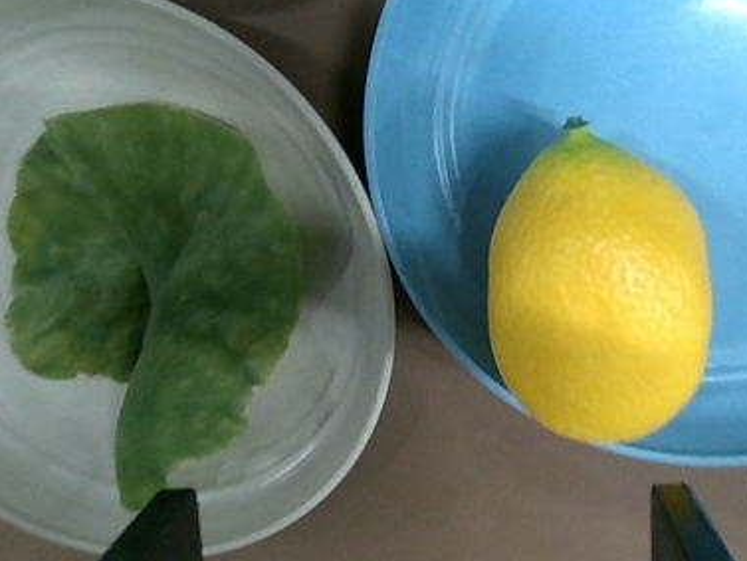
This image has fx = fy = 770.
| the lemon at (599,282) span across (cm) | 6 |
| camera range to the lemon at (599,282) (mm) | 187 |
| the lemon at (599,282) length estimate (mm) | 81 |
